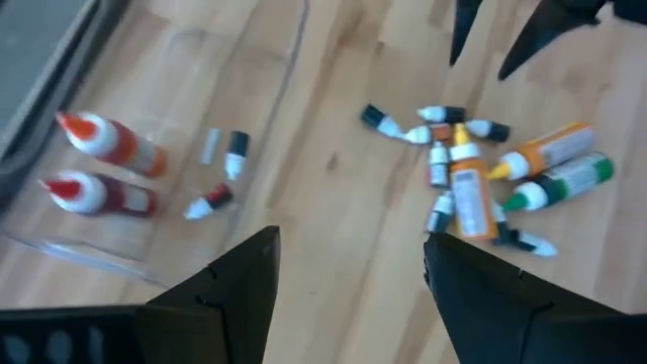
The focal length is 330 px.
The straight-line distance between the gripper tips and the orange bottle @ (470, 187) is 28.5 cm.
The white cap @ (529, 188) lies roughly 33.2 cm from the fingertips.
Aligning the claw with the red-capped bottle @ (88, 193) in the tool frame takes 18.7 cm left and 3.3 cm down.
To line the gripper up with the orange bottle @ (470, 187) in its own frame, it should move 14.5 cm right and 6.8 cm down.
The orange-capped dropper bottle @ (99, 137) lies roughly 23.4 cm from the fingertips.
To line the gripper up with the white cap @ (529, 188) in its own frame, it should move 21.5 cm right and 7.2 cm down.
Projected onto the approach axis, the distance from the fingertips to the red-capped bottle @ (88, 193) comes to 12.6 cm.
